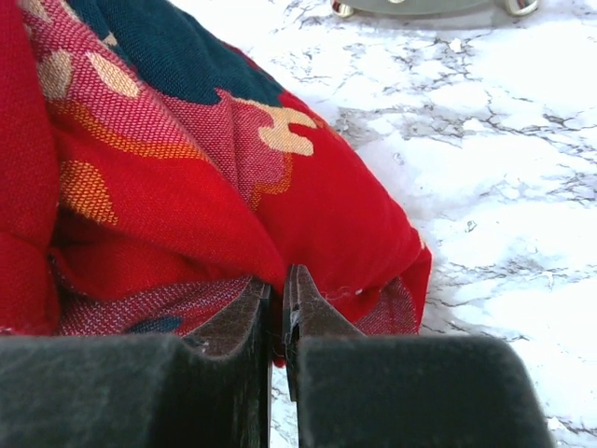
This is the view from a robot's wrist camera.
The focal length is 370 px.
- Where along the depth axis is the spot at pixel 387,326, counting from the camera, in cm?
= 21.3
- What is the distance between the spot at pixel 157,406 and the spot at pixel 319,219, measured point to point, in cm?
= 12.8
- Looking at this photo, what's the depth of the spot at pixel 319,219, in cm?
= 15.6
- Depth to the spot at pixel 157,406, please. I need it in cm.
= 3.1
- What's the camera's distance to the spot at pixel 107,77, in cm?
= 10.6
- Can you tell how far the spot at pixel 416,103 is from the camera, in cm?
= 30.6
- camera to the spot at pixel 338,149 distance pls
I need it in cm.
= 16.9
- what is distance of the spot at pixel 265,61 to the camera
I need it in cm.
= 39.7
